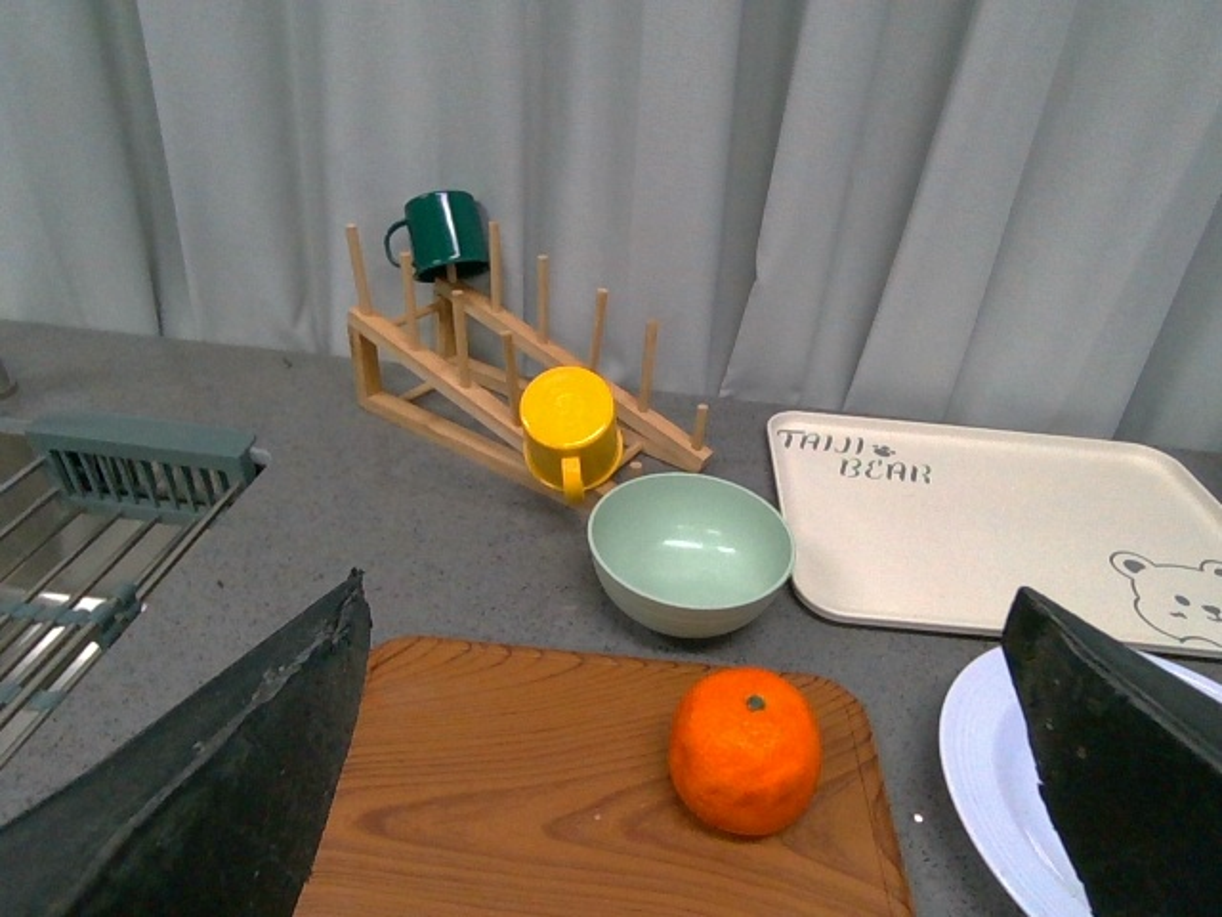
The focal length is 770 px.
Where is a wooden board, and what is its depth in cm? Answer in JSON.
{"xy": [506, 784], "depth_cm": 39.2}
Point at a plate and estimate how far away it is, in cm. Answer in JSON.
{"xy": [982, 730], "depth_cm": 41.5}
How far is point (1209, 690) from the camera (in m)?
0.44
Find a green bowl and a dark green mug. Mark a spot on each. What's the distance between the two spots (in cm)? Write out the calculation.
Green bowl: pixel (694, 554), depth ≈ 54.9 cm
Dark green mug: pixel (443, 220), depth ≈ 67.2 cm
Difference in the image plane ≈ 34.9 cm
Depth difference = 67.2 − 54.9 = 12.3 cm
Straight-line distance = √(difference in the image plane² + depth difference²) = √(34.9² + 12.3²) = 37.0 cm
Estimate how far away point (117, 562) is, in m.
0.57
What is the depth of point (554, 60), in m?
0.64
